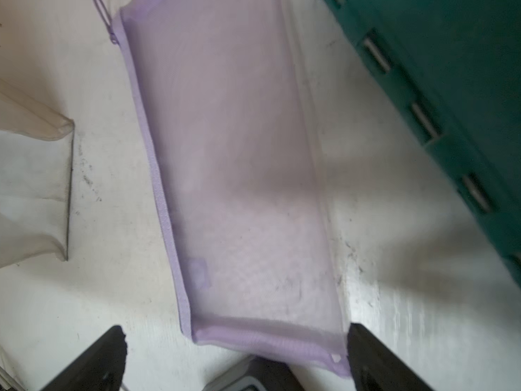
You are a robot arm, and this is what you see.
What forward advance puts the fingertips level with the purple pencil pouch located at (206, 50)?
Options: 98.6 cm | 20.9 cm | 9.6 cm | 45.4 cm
9.6 cm
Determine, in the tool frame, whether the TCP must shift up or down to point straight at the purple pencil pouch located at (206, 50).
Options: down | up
up
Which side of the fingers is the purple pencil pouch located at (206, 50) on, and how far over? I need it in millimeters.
left by 16 mm
